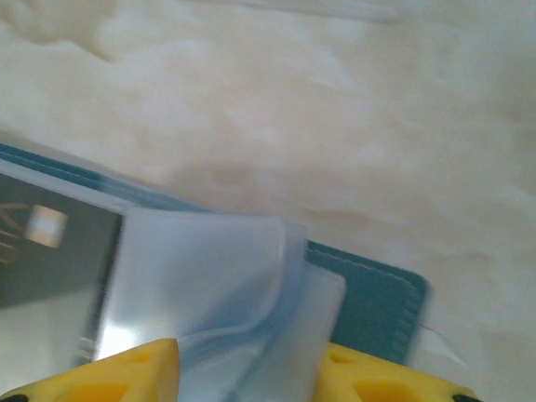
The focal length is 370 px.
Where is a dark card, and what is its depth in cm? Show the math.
Pixel: (32, 243)
Edges: (16, 303), (54, 191)
Apparent span = √((54 − 16)² + (303 − 191)²) = 118 px
Physical span ≈ 3.7 cm
Distance = focal length × physical span ÷ apparent span = 370 × 3.7 ÷ 118 = 11.6 cm
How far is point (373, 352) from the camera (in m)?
0.110
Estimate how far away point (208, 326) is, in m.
0.099
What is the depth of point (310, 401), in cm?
8.5
